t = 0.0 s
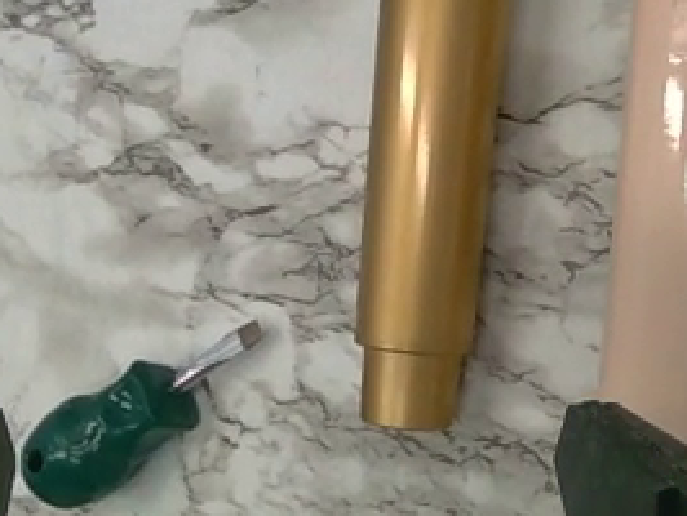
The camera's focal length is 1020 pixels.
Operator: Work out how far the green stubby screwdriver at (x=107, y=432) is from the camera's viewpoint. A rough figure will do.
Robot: 31 cm.
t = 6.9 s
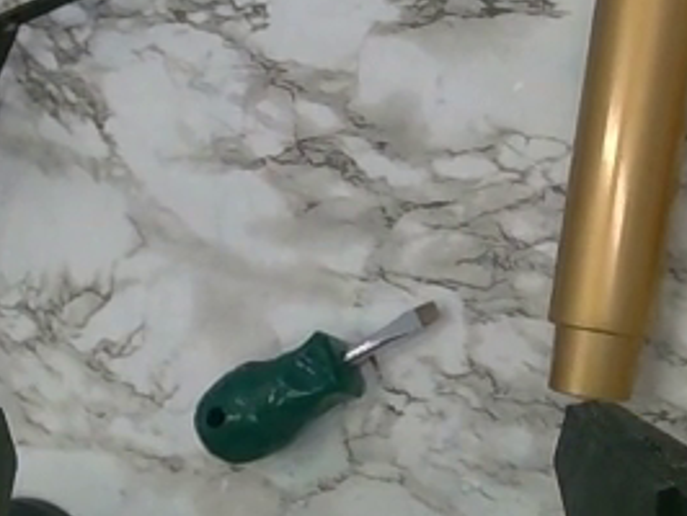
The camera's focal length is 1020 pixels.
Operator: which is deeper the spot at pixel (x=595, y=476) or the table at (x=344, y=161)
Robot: The table at (x=344, y=161).
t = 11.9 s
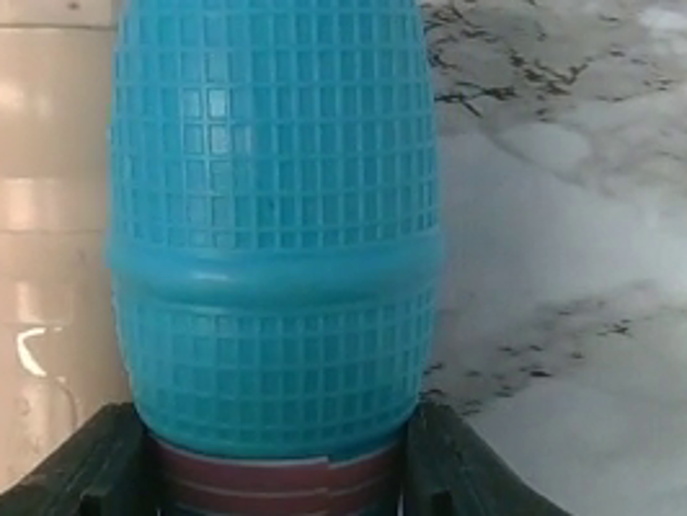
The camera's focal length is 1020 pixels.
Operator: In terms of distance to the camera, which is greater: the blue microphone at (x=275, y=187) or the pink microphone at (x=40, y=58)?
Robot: The pink microphone.
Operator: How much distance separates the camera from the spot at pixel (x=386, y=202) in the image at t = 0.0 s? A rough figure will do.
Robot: 26 cm.
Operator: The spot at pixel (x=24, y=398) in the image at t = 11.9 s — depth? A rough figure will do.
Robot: 16 cm.
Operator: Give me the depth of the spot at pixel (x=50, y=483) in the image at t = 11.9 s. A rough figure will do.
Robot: 11 cm.
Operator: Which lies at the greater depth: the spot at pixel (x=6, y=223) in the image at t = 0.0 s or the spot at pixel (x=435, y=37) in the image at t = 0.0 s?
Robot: The spot at pixel (x=6, y=223) in the image at t = 0.0 s.
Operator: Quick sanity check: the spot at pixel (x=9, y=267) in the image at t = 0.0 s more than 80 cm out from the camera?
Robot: No.
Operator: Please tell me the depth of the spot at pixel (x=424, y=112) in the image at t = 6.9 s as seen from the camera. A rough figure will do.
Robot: 37 cm.
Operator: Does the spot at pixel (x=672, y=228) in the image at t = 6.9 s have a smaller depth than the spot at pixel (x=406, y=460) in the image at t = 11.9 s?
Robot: No.
